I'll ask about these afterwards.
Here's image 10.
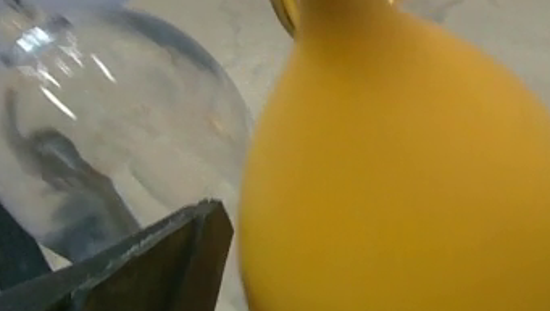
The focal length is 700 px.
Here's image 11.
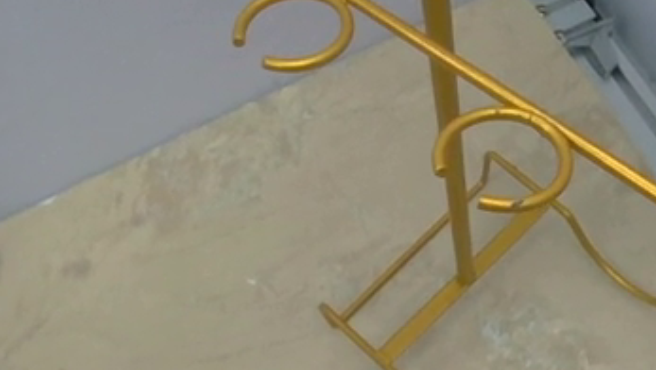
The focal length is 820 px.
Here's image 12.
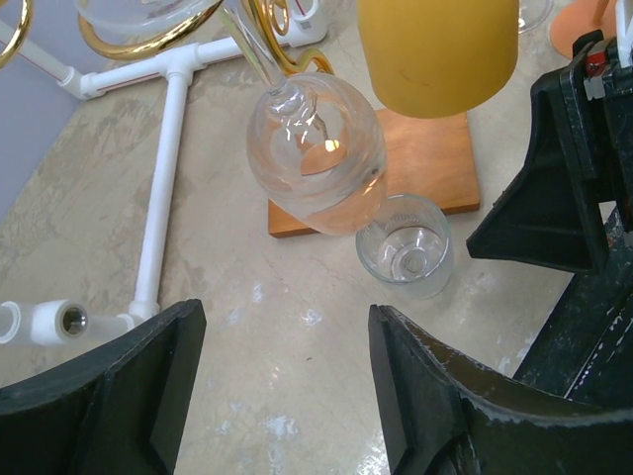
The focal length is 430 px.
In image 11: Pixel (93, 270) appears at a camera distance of 615 millimetres.
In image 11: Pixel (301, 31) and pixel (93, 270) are 233 millimetres apart.
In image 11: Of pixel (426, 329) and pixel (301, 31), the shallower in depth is pixel (426, 329).
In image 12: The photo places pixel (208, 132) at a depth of 546 millimetres.
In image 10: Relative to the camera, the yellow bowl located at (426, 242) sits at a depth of 110 millimetres.
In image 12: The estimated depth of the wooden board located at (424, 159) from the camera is 416 millimetres.
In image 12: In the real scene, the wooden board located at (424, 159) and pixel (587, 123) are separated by 233 millimetres, point to point.
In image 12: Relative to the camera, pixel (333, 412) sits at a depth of 398 millimetres.
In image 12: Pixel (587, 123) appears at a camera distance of 185 millimetres.
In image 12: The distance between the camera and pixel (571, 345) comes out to 350 millimetres.
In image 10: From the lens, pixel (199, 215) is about 137 millimetres away.
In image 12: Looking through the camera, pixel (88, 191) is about 592 millimetres away.
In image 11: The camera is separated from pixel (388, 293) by 555 millimetres.
